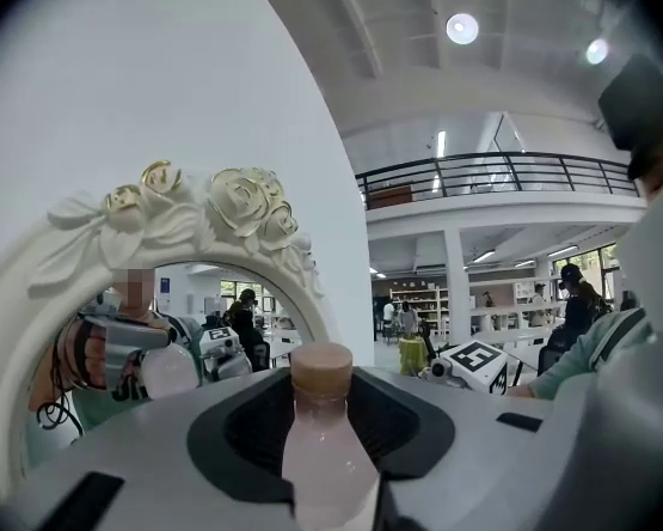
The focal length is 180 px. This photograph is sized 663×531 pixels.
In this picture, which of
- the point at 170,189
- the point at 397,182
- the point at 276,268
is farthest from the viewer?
the point at 397,182

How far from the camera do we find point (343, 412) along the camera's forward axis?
0.296ft

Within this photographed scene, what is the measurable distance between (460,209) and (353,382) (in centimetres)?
318.6

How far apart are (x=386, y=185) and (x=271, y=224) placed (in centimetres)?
356.0

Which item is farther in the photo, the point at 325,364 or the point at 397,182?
the point at 397,182

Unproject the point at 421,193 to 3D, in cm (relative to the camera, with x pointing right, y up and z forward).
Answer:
(163.6, 134.0, 303.1)

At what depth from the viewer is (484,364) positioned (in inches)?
6.34

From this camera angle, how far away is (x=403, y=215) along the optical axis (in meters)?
2.692

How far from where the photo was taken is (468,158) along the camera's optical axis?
2.688 meters

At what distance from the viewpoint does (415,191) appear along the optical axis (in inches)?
118.82

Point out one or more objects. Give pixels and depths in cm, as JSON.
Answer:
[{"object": "small container", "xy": [321, 415], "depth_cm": 8.8}]

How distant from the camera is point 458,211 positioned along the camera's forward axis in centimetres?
242.6

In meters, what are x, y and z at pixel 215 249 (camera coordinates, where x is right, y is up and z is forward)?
(-0.089, 0.014, 0.124)

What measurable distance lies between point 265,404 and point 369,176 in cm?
376.3

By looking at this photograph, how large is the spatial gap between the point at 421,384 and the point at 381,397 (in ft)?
0.071

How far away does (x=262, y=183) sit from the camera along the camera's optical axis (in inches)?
6.29

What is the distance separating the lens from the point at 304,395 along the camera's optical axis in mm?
89

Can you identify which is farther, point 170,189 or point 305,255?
point 305,255
